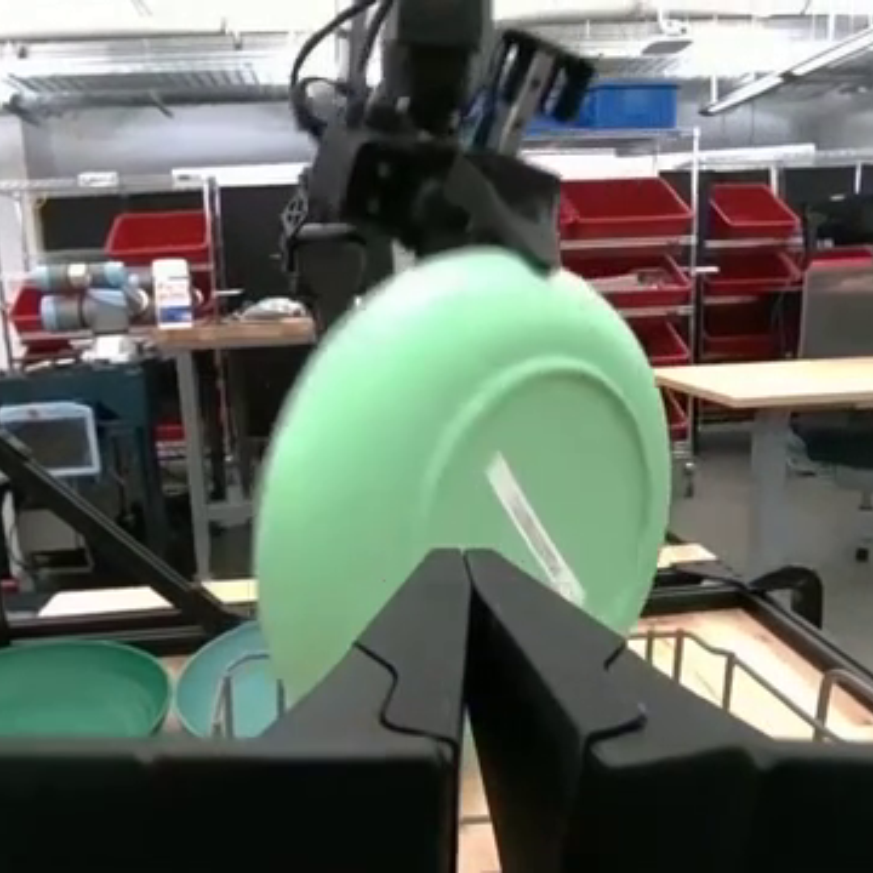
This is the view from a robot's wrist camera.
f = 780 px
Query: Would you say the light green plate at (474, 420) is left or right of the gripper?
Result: Right, I think.
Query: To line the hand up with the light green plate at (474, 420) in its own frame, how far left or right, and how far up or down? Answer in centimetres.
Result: Move 2.2 cm to the right and 4.5 cm down.
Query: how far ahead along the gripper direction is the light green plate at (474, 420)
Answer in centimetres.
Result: 19.5 cm in the pointing direction.
